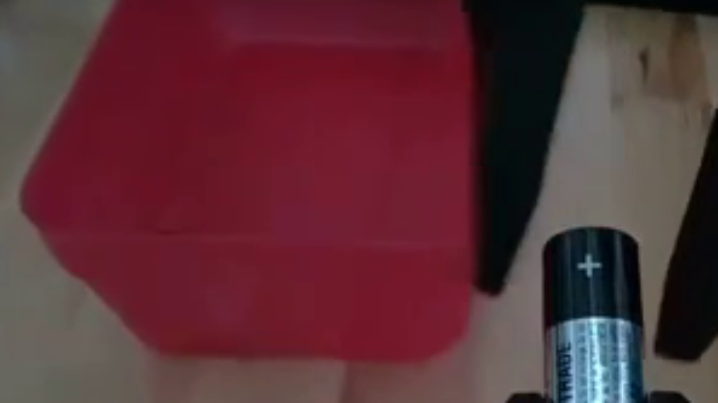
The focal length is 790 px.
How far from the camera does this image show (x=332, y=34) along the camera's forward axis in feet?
1.22

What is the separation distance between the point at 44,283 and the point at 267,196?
0.267ft

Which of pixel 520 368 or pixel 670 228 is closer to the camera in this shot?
pixel 520 368

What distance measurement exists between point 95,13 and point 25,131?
83 mm

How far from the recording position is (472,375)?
251 millimetres

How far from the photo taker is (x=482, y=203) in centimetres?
11.8

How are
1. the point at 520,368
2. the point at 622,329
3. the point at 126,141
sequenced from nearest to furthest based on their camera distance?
the point at 622,329
the point at 520,368
the point at 126,141

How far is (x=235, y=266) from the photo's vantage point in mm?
222

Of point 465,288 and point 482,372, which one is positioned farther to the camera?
point 482,372

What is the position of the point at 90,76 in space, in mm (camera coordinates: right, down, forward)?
(-80, -37, 267)

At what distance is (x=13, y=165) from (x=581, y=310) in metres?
0.28

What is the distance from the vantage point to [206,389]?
257 millimetres

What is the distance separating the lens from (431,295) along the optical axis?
22.7 cm

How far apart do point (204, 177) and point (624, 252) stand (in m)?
0.23

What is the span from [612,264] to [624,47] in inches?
11.30

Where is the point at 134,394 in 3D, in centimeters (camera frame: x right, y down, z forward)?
(-6.9, 6.2, 25.9)

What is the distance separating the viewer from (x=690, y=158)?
313 mm

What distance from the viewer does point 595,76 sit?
353 millimetres

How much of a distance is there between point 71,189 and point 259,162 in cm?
9.0

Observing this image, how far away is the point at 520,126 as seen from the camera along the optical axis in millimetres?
117

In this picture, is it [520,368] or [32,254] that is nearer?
[520,368]

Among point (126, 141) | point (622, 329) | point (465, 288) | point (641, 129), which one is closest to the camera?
point (622, 329)

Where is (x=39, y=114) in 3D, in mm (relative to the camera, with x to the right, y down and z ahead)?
(-127, -34, 356)
